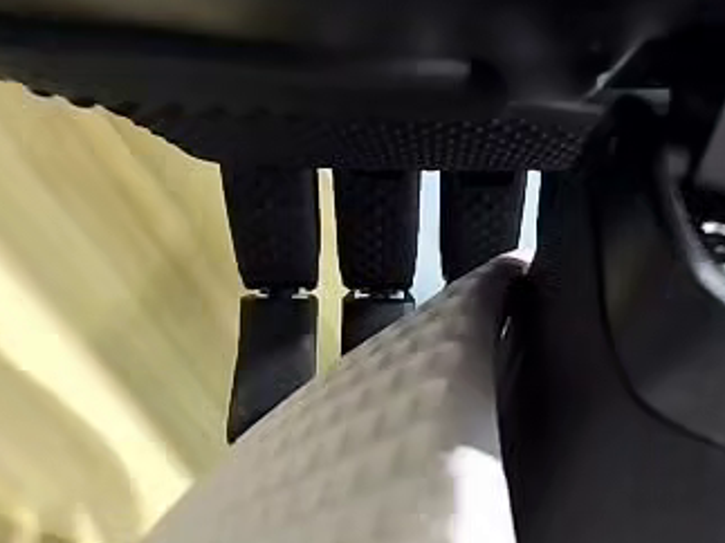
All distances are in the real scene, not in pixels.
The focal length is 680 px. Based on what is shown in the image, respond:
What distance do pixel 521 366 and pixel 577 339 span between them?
0.01m

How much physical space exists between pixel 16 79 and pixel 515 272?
59mm

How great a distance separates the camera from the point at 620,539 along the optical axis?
2.64 inches

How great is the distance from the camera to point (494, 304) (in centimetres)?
8.3

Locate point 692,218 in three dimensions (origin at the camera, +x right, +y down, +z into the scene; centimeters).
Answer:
(3.0, -0.5, 5.8)

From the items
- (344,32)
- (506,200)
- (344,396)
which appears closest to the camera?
(344,32)

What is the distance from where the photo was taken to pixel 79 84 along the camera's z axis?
0.07m

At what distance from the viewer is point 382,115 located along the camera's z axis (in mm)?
65

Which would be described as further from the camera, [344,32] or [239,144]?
[239,144]

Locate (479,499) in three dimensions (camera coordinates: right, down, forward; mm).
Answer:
(11, 21, 61)

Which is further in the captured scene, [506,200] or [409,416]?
[506,200]

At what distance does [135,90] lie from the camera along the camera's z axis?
65 millimetres

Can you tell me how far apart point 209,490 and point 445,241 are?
3.15 inches

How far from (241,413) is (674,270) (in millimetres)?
101

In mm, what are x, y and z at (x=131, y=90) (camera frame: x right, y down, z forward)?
(-21, -16, 66)

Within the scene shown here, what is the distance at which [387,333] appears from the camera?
8.6 cm

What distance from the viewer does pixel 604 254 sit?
61mm

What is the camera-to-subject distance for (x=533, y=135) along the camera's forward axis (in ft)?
0.28

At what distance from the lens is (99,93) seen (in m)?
0.07

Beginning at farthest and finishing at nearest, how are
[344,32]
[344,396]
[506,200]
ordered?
[506,200]
[344,396]
[344,32]

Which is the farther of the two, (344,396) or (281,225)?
(281,225)

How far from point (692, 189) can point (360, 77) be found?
3.1 cm
